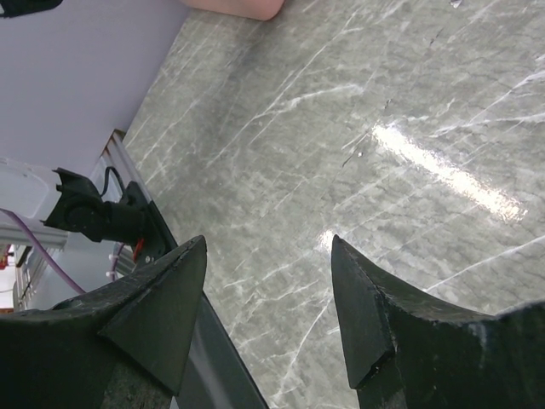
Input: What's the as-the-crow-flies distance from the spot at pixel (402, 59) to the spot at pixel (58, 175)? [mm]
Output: ~455 millimeters
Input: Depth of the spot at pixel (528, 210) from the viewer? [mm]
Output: ~234 millimeters
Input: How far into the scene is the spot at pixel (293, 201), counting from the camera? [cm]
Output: ~37.3 centimeters
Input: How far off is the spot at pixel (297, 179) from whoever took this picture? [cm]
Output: ~37.6 centimeters
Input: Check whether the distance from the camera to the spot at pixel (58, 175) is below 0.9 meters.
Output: yes
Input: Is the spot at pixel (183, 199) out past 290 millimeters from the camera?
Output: yes
